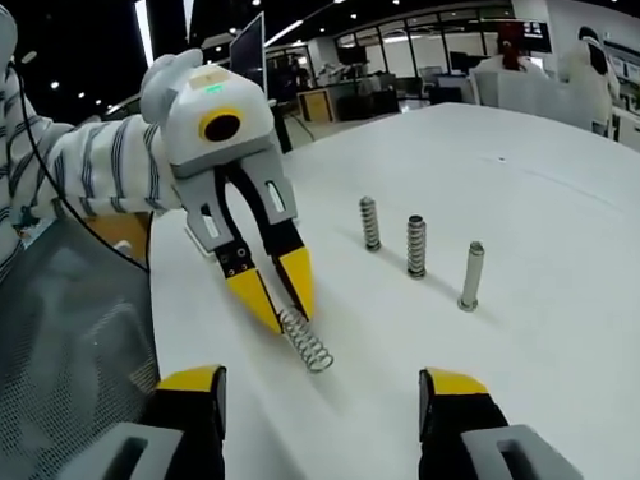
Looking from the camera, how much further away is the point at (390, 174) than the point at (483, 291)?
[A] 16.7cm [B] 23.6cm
[B] 23.6cm
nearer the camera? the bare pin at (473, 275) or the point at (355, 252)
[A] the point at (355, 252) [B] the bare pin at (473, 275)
[B] the bare pin at (473, 275)
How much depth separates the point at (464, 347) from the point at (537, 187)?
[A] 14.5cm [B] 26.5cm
[A] 14.5cm
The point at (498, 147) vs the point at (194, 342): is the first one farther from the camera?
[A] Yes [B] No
[A] Yes
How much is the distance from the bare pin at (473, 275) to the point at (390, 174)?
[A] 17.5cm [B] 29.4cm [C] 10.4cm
[B] 29.4cm
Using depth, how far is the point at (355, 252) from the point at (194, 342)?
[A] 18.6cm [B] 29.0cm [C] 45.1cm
[A] 18.6cm
